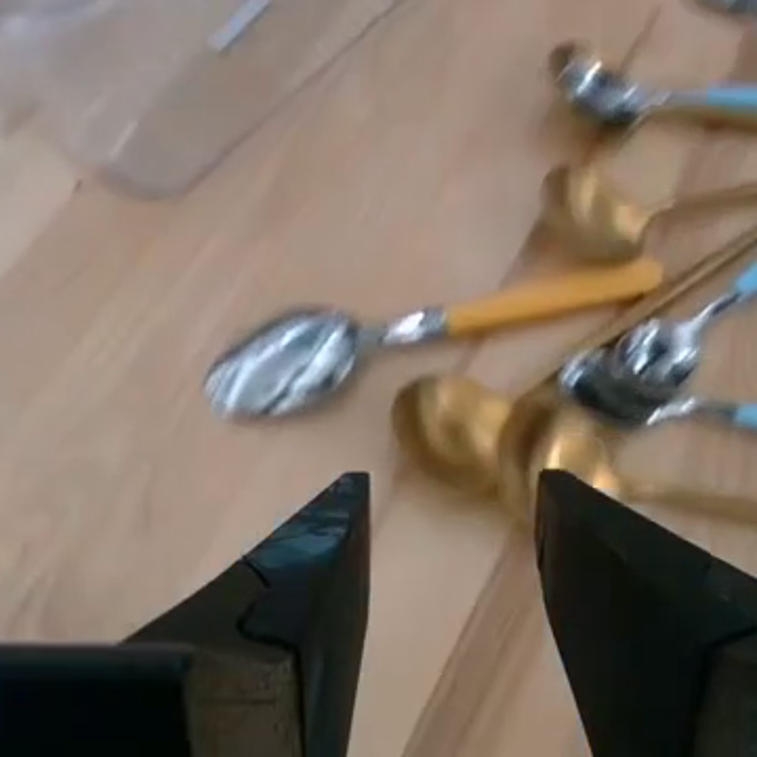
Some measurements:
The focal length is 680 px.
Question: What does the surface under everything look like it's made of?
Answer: Light-coloured wood

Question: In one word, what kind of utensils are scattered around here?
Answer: Spoons

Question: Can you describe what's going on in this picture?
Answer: Several spoons lie on a light wooden surface, some gold-coloured and others silver with coloured handles. Two dark gripper jaws reach in from the bottom, and something clear and see-through sits in the upper left. The picture is a bit blurry.

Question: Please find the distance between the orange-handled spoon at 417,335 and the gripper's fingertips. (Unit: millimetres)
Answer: 170 mm.

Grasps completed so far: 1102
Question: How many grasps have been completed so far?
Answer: So far, 1102 grasps have been completed.

